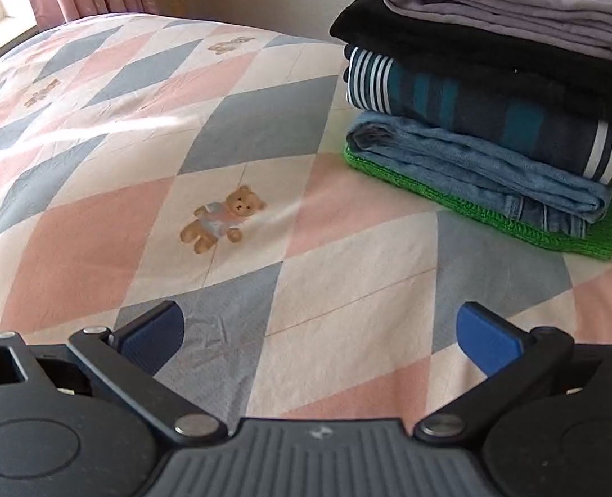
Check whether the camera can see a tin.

No.

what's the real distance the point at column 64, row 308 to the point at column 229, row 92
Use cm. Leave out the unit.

30.0

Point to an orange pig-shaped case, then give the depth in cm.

No orange pig-shaped case visible.

